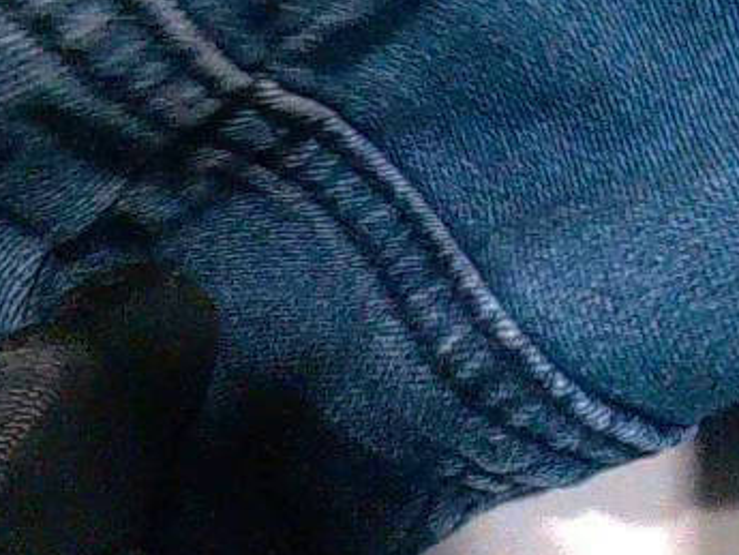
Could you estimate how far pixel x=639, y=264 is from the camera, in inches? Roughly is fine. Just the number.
3

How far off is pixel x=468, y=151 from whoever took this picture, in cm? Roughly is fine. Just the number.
9

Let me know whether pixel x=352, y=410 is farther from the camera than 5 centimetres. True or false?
true

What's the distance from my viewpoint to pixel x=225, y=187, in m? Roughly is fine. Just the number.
0.09

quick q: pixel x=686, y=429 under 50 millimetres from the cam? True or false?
false

